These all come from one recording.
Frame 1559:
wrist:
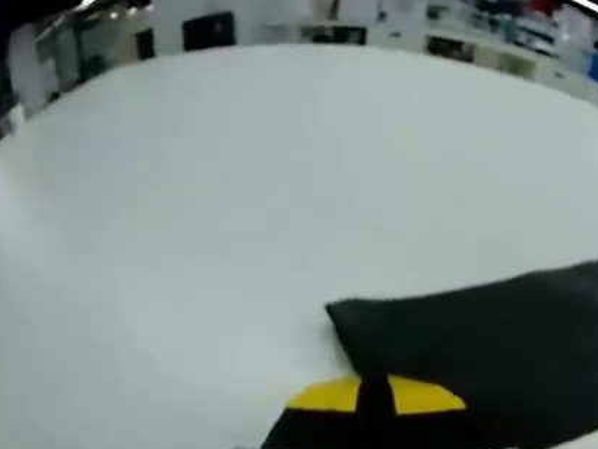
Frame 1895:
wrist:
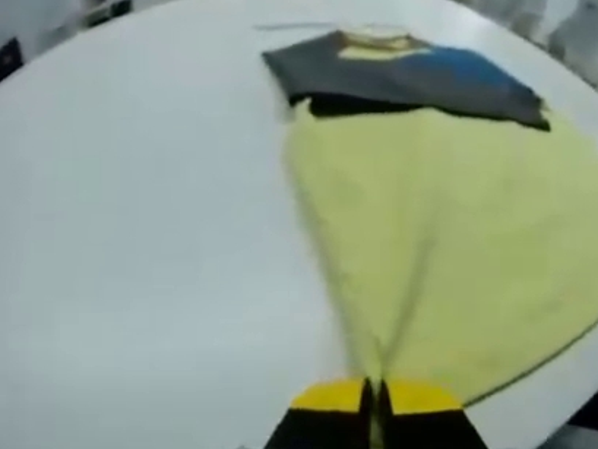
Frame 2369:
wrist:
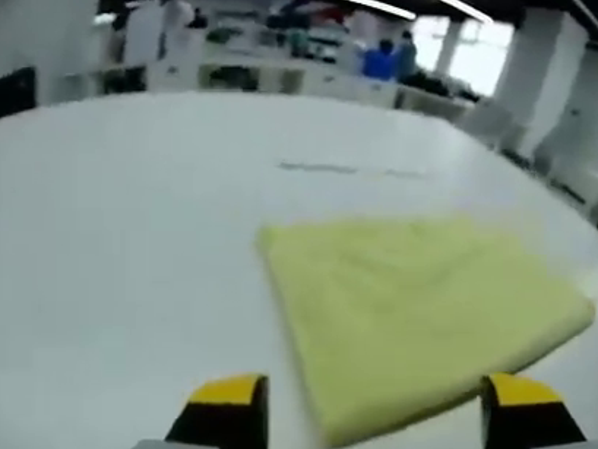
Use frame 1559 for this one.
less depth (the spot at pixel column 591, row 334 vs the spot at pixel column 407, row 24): the spot at pixel column 591, row 334
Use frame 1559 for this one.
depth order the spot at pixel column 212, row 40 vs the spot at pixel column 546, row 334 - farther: the spot at pixel column 212, row 40
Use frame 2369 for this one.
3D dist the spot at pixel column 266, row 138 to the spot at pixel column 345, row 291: 16.0 in
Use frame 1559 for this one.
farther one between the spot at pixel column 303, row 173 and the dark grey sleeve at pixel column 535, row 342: the spot at pixel column 303, row 173
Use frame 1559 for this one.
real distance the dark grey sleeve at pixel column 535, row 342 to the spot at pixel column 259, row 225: 6.9 in
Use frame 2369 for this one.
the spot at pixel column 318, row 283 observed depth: 10.2 in
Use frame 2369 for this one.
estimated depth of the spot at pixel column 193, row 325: 8.4 in
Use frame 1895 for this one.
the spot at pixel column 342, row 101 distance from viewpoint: 9.8 in
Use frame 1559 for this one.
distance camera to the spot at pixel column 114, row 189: 10.6 in
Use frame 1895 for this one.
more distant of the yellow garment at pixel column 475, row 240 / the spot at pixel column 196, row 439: the yellow garment at pixel column 475, row 240
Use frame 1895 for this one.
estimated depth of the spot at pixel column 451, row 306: 5.3 in
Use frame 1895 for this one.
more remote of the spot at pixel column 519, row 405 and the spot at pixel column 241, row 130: the spot at pixel column 241, row 130
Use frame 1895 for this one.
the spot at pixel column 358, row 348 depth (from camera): 4.9 in
